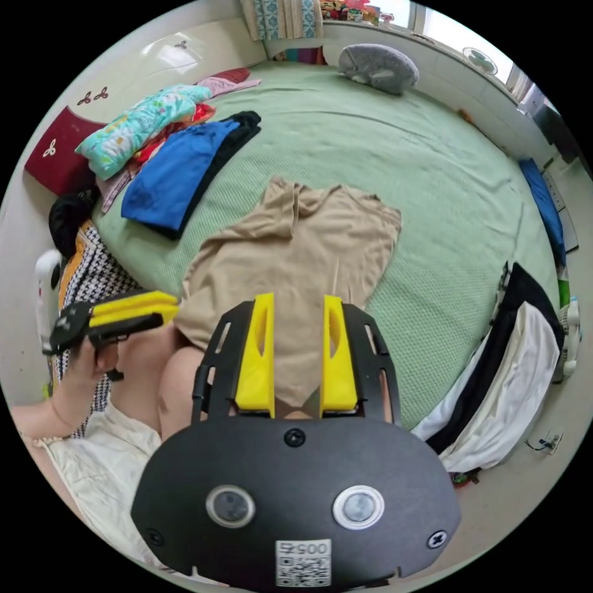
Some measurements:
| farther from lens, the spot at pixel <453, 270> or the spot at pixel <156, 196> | The spot at pixel <156, 196>. |
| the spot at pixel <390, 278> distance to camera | 0.246 meters. |
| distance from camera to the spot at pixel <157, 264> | 0.317 meters. |
